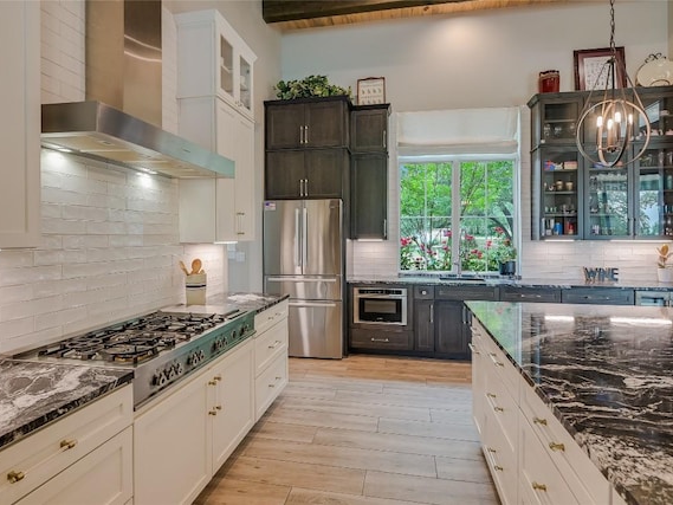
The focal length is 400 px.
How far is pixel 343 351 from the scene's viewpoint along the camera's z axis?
15.5ft

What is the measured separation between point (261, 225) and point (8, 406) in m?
3.69

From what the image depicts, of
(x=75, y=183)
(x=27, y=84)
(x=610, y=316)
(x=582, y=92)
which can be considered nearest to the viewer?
(x=27, y=84)

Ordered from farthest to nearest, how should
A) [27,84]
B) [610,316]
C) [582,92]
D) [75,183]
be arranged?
[582,92] → [610,316] → [75,183] → [27,84]

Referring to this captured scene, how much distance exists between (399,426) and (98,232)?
2.39m

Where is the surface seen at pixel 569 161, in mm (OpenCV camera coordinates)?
(2662, -1041, 4614)

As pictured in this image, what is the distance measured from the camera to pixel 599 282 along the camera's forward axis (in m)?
4.52

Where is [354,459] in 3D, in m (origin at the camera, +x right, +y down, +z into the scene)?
(0.11, 1.31, 2.53)

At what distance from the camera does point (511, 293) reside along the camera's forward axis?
4.42m

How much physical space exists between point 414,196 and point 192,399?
4.05 meters

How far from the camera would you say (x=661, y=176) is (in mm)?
4425

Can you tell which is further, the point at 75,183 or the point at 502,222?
the point at 502,222

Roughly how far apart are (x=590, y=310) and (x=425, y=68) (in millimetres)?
3745

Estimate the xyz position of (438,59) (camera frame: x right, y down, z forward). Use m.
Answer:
(1.29, -2.46, 5.13)

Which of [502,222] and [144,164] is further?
[502,222]

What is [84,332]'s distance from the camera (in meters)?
2.02

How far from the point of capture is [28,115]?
146 cm

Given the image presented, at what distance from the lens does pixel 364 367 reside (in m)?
4.38

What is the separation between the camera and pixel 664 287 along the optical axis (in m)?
4.07

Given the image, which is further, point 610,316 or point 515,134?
point 515,134

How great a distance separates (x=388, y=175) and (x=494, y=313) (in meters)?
2.95

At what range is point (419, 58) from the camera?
5.17 meters

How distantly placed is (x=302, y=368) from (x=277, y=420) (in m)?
1.28
